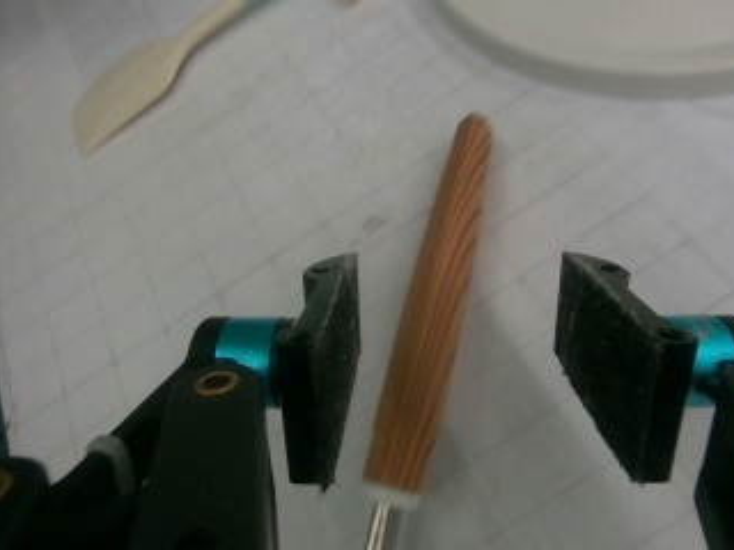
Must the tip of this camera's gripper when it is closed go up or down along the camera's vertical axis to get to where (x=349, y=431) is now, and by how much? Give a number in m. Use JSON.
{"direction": "down", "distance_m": 0.043}

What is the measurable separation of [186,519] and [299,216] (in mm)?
152

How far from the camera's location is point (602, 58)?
162 millimetres

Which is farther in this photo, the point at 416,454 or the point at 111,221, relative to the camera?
the point at 111,221

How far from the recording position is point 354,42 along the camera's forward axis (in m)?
0.217

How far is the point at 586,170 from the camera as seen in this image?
16.2 cm

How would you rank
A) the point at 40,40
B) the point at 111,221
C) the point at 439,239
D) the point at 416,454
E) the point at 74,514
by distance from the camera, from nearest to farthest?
the point at 74,514, the point at 416,454, the point at 439,239, the point at 111,221, the point at 40,40

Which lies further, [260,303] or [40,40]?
[40,40]

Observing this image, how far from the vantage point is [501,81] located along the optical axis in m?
0.185

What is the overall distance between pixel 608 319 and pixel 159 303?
169mm

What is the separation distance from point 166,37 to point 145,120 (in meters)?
0.047

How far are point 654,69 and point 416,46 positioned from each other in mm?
93

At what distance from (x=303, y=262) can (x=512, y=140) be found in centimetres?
8.7

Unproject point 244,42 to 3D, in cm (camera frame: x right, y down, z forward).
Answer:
(-5.7, -11.0, 23.9)

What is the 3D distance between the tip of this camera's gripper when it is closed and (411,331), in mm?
33

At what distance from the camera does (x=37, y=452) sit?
0.637 ft

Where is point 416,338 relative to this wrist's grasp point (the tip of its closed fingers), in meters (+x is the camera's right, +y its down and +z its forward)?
(-0.004, 0.011, 0.029)

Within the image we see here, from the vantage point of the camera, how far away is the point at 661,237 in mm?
146

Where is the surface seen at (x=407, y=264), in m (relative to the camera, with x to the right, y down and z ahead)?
(0.014, -0.004, 0.171)

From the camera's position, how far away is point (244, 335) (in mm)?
82

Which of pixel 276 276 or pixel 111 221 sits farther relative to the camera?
pixel 111 221

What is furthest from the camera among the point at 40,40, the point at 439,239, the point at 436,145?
the point at 40,40

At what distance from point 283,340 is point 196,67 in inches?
8.35

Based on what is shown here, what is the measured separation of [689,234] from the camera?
14.3 centimetres

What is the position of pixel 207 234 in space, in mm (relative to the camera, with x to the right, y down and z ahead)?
(-63, -16, 205)

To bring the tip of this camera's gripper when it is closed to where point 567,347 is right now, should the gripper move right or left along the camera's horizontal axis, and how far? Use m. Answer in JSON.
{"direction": "right", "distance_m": 0.025}

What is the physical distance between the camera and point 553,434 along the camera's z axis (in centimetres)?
13.7
